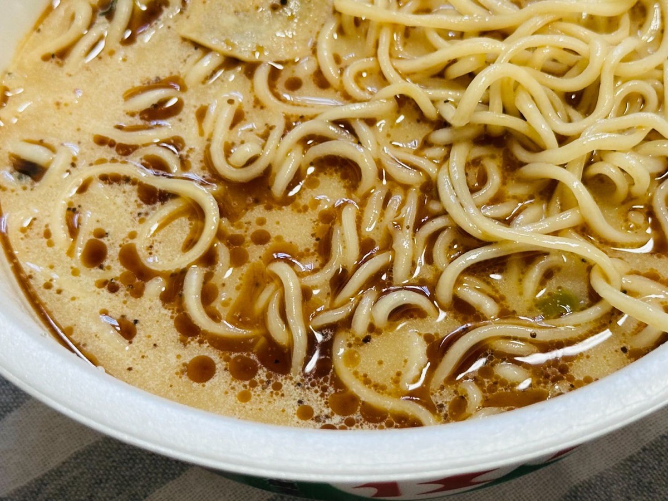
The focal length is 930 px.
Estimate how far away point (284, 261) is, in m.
0.167
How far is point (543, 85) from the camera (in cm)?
17.4
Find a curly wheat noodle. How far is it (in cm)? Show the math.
Location: (146, 229)
Endpoints: (61, 196), (217, 225)
Span in the image = √((217 - 61)² + (225 - 196)²) = 159 px
True span ≈ 2.9 cm
Distance = focal length × true span / span in the image = 930 × 2.9 / 159 = 17.0 cm
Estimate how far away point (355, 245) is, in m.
0.166
